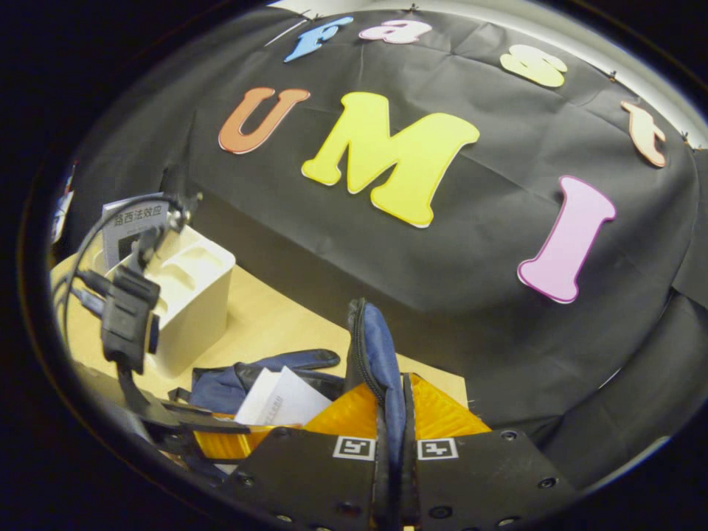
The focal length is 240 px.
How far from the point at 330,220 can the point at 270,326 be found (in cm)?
31.9

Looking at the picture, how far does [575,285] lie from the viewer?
309 mm

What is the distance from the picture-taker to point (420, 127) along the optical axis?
0.421 meters

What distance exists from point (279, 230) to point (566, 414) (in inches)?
41.67

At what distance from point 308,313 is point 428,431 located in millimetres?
598

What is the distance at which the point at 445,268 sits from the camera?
1.499 ft

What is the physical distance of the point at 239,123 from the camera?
0.582m

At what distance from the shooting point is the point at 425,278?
0.480 meters

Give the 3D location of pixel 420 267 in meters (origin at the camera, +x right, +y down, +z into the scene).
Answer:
(0.140, 0.004, 0.480)

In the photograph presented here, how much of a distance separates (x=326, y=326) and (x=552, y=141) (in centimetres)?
77.5

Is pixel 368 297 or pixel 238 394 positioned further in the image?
pixel 368 297

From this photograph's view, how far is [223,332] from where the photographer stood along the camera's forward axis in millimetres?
430

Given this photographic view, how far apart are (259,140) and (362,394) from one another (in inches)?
29.37

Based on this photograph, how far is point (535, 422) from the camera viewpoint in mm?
408

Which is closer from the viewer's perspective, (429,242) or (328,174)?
(429,242)

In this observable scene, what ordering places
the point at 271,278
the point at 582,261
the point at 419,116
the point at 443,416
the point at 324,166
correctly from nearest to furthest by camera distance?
the point at 443,416, the point at 582,261, the point at 419,116, the point at 324,166, the point at 271,278

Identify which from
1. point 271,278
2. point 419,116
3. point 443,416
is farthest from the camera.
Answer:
point 271,278

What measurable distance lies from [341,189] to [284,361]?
447 millimetres

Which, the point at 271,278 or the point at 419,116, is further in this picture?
the point at 271,278

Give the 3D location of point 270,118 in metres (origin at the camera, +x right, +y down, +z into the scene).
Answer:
(-0.283, -0.496, 0.544)

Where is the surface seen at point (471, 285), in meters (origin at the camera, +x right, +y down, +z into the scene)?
(0.240, 0.046, 0.437)

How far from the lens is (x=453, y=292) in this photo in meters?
0.459

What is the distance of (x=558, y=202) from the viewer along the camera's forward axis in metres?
0.320
